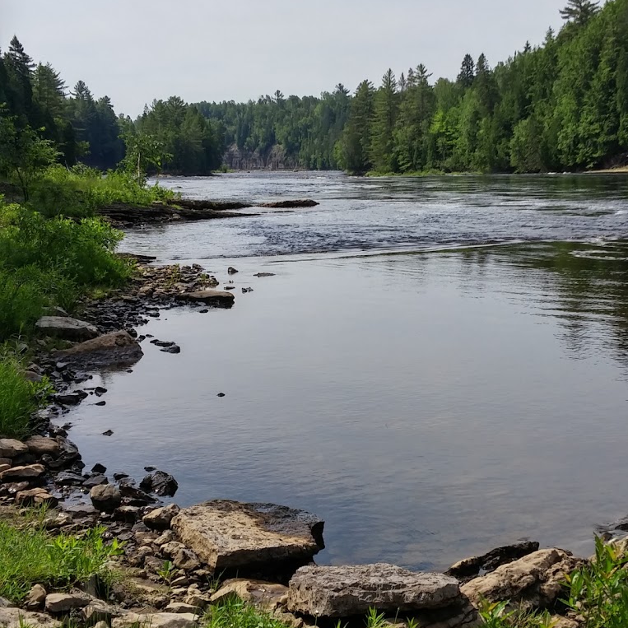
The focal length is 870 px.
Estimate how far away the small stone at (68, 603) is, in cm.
593.8
